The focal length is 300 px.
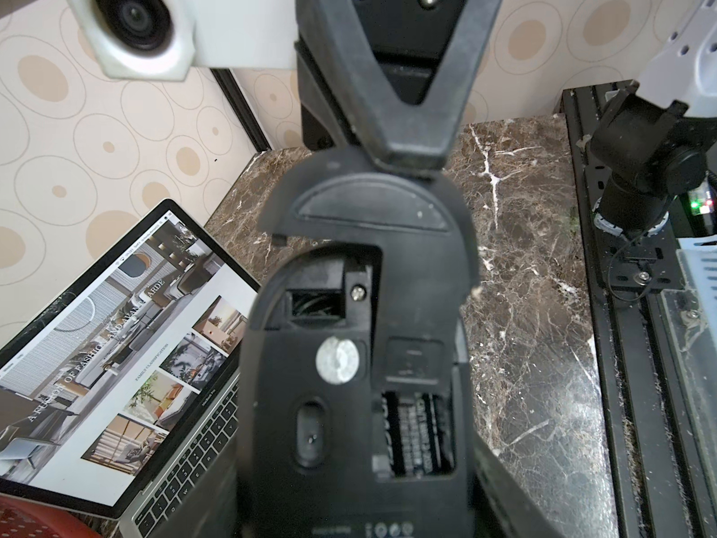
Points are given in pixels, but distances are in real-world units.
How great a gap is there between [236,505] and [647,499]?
0.337m

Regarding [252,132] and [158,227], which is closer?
[158,227]

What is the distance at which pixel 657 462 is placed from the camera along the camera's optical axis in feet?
0.835

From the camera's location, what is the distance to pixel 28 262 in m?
0.459

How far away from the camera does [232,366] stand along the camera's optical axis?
0.422 meters

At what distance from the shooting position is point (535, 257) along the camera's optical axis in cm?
39.5

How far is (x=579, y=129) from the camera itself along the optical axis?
504mm

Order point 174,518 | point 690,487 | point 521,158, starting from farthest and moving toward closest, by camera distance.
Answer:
point 521,158 > point 690,487 > point 174,518

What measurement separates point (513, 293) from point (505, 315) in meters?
0.031

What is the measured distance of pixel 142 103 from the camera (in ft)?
1.938

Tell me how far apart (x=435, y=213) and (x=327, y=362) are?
0.133 ft

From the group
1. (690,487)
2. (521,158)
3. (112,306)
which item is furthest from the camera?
(521,158)

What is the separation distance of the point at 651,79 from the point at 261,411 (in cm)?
39.5

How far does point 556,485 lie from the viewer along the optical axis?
26.5cm

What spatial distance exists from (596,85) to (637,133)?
0.365 m

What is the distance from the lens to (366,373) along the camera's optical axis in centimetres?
7.1

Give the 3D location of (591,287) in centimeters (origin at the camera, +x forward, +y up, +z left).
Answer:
(35.0, -2.0, -26.9)

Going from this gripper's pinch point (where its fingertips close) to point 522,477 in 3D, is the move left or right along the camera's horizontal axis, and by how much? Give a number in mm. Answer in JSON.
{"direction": "right", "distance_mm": 39}

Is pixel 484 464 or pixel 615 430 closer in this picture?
pixel 484 464

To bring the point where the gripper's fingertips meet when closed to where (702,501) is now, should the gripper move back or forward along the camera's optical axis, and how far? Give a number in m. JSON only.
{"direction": "forward", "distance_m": 0.139}

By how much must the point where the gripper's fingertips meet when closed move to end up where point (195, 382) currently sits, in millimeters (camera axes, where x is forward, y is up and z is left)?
(298, -89, 213)

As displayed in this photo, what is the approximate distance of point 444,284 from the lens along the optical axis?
0.229ft

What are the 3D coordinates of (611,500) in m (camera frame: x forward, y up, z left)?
(0.251, -0.179, -0.209)

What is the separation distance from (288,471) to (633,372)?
0.367 meters

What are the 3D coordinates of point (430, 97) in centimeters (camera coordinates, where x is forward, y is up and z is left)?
(7.2, 3.8, -1.7)

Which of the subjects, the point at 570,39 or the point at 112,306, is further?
the point at 570,39

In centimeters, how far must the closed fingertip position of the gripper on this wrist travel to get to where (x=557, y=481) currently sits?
27.5
